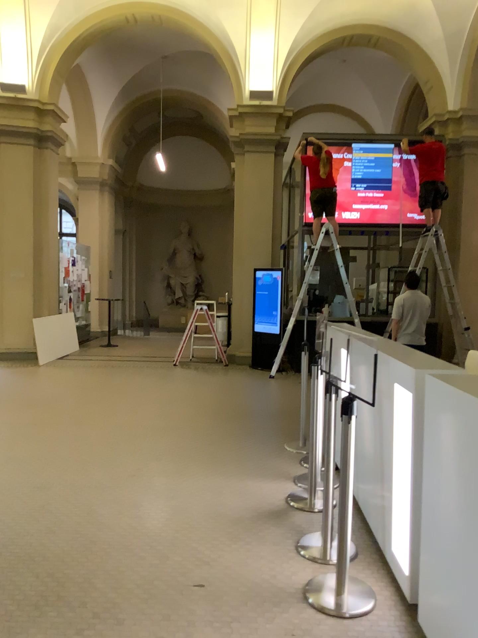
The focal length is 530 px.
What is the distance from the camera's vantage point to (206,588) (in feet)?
8.56

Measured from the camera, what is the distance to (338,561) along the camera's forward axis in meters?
2.47

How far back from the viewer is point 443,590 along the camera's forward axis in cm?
200

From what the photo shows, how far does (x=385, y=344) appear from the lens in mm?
2816

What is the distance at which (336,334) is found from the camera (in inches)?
118

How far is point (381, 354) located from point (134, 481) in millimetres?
2176

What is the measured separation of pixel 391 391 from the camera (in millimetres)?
2730

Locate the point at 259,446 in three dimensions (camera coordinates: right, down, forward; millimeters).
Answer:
(175, 1190, 4855)

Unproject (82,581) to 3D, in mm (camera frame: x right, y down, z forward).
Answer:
(-795, 1326, 2646)

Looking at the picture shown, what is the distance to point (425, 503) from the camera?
2.17 m

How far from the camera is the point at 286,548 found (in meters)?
3.02

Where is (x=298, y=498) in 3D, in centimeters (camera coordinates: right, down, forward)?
(40, 122, 354)

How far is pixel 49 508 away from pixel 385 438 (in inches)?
87.8

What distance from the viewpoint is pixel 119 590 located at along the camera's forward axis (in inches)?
101

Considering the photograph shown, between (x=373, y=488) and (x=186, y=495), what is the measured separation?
4.41ft
